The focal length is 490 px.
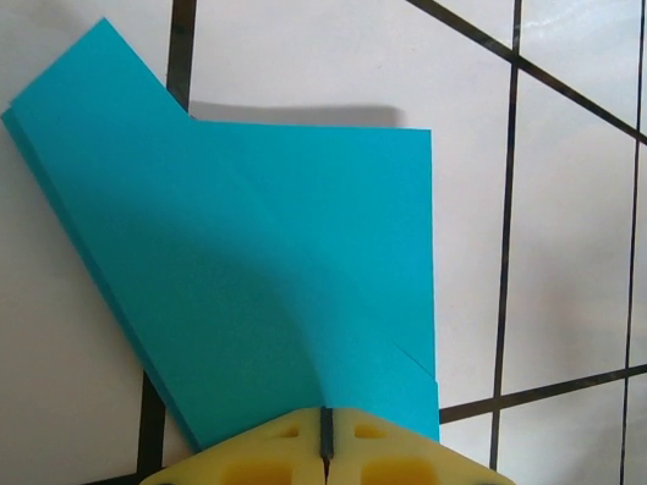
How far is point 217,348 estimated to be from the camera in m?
0.078

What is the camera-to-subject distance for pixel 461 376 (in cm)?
12.6

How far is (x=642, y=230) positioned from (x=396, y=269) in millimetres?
165

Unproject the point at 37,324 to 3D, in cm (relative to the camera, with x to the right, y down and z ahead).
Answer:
(-3.9, 1.1, 6.5)

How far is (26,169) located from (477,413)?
12.0cm

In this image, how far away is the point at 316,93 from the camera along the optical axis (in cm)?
9.5

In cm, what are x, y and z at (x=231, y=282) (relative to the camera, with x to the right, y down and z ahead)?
(-1.5, 0.7, 7.9)

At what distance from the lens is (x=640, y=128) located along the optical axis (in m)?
0.207

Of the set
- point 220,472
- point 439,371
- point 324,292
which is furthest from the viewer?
point 439,371

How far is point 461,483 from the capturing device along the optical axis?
64 millimetres

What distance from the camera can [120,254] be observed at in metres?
0.069

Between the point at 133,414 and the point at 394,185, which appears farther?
the point at 394,185

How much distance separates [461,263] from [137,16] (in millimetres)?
92

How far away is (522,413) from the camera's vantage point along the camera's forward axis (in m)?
0.147

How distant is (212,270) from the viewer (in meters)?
0.077

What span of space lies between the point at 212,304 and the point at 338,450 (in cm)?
3.0

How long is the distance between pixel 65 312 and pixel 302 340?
3.9cm

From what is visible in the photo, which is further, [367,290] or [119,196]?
[367,290]

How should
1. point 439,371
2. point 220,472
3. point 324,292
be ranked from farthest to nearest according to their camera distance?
point 439,371
point 324,292
point 220,472

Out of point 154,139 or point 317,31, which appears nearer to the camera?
point 154,139

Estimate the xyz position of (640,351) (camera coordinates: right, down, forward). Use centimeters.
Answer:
(13.9, 4.8, 21.0)

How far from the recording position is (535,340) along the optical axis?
151mm

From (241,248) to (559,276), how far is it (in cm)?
12.3
